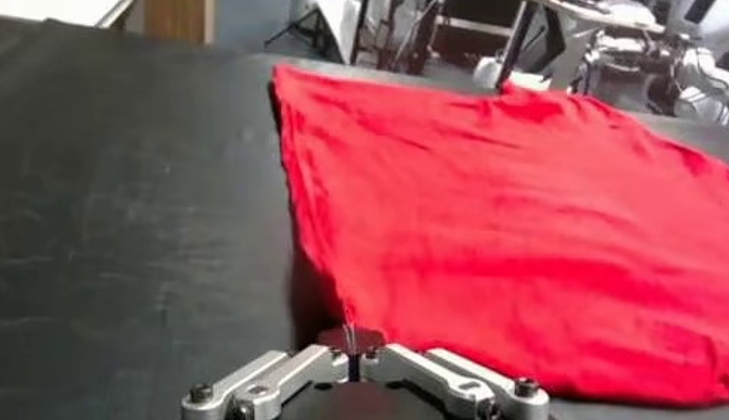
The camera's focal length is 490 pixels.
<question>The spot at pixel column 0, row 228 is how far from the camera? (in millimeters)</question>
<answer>260</answer>
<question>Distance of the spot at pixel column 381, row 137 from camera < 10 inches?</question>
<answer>No.</answer>
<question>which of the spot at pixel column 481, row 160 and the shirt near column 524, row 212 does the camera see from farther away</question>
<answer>spot at pixel column 481, row 160</answer>
